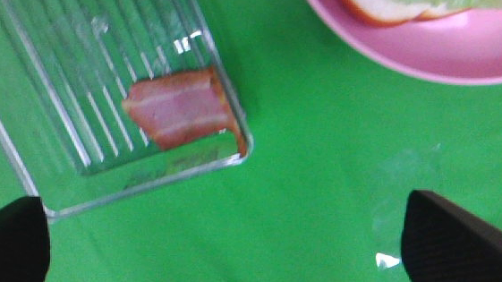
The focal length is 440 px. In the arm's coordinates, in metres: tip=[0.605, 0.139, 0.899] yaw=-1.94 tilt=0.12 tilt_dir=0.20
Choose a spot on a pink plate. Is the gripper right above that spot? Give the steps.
Pink plate: pixel (464, 47)
Where the gripper would land: (237, 91)
Gap right in the image ≈ 0.128 m
Gap up in the image ≈ 0.032 m
Image right, in the arm's axes = (cos(yaw), sin(yaw)) = (cos(-1.94), sin(-1.94)) = (-0.361, -0.933)
Image up, in the arm's axes = (-sin(yaw), cos(yaw)) = (0.933, -0.361)
Move = gap right · image right + gap up · image up = 0.128 · (-0.361, -0.933) + 0.032 · (0.933, -0.361) = (-0.016, -0.131) m
New position = tip + move = (0.605, 0.139) + (-0.016, -0.131) = (0.589, 0.008) m
Distance to move = √((-0.016)² + (-0.131)²) = 0.132 m
Lined up (within 0.02 m)? 0.132 ≥ 0.02, so no
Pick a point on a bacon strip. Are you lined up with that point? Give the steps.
Bacon strip: pixel (180, 107)
Where the gripper would land: (237, 91)
Gap right in the image ≈ -0.036 m
Gap up in the image ≈ -0.012 m
Image right, in the arm's axes = (cos(yaw), sin(yaw)) = (cos(-1.94), sin(-1.94)) = (-0.361, -0.933)
Image up, in the arm's axes = (-sin(yaw), cos(yaw)) = (0.933, -0.361)
Move = gap right · image right + gap up · image up = -0.036 · (-0.361, -0.933) + (-0.012) · (0.933, -0.361) = (0.002, 0.038) m
New position = tip + move = (0.605, 0.139) + (0.002, 0.038) = (0.607, 0.177) m
Distance to move = √(0.002² + 0.038²) = 0.038 m
Lined up (within 0.02 m)? 0.038 ≥ 0.02, so no
